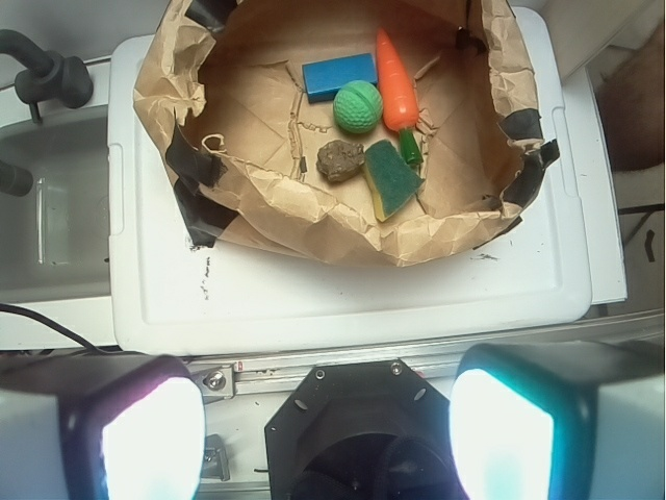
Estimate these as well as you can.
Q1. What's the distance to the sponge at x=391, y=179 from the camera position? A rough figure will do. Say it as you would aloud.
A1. two hundred sixty-five millimetres

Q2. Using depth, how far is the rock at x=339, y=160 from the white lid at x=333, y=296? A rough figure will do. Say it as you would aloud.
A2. one hundred eight millimetres

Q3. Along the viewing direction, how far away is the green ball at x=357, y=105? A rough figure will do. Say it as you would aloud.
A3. two hundred sixty-nine millimetres

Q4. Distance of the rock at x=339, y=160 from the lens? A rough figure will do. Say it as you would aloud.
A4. two hundred seventy-two millimetres

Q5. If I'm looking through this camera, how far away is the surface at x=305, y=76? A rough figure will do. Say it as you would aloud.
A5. two hundred ninety millimetres

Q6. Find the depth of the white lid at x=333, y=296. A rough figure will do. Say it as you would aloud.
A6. two hundred seventy-four millimetres

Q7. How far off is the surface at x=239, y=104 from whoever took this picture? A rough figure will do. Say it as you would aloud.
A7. three hundred millimetres

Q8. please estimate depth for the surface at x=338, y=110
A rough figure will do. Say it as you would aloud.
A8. two hundred seventy-five millimetres

